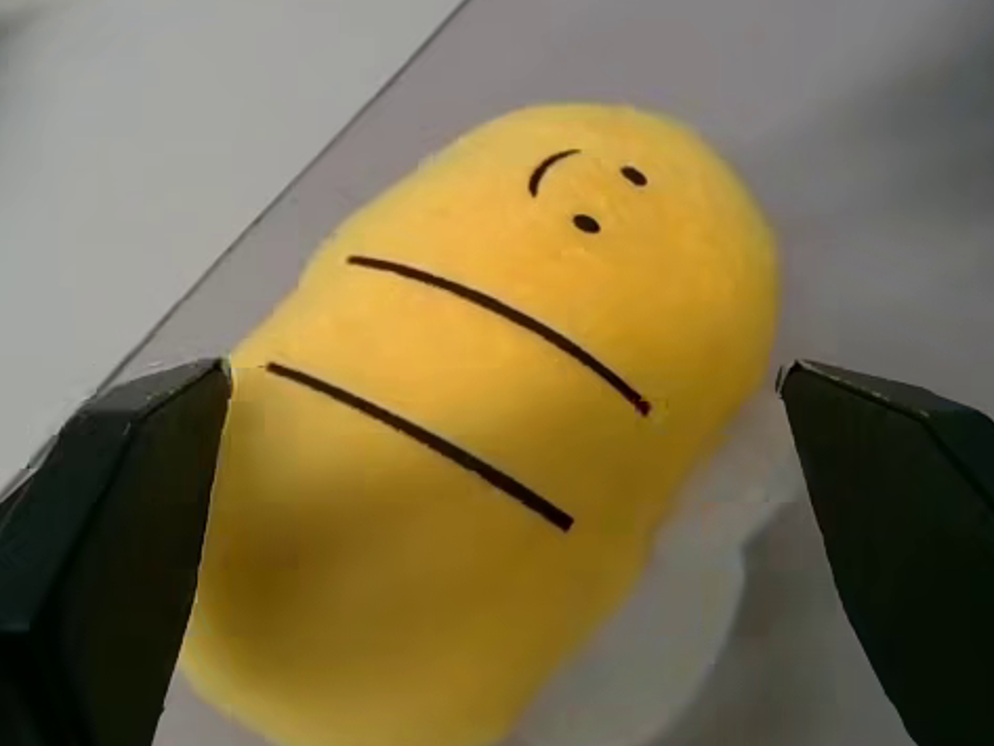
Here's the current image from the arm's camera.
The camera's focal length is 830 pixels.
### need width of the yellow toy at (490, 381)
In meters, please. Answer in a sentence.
The width of the yellow toy at (490, 381) is 0.058 meters.

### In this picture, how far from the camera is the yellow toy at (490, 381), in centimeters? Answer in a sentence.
The depth of the yellow toy at (490, 381) is 9.6 centimeters.

